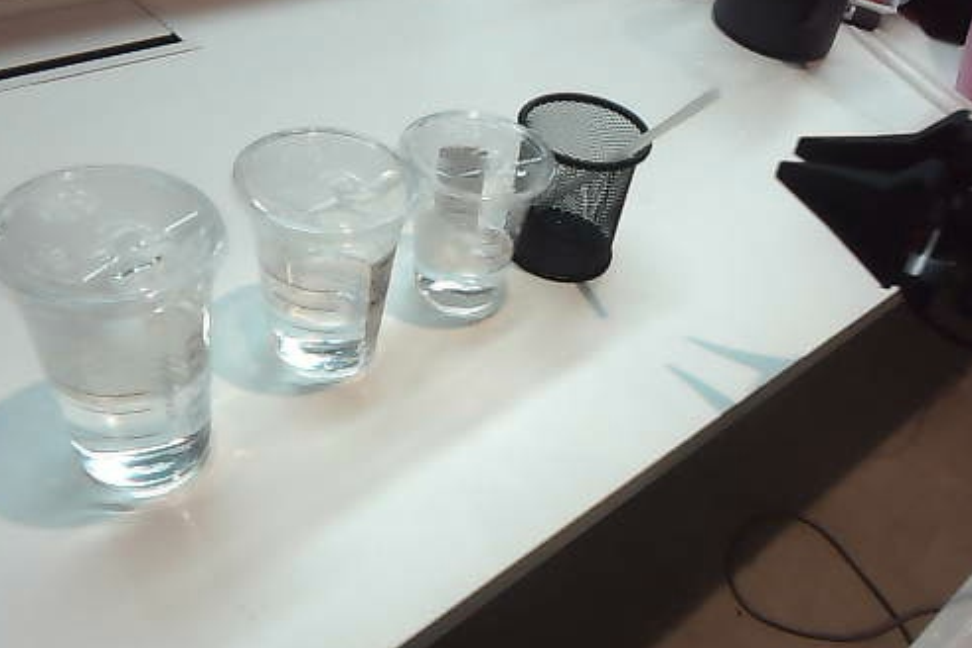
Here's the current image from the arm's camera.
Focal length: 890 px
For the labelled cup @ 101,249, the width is 78 millimetres.
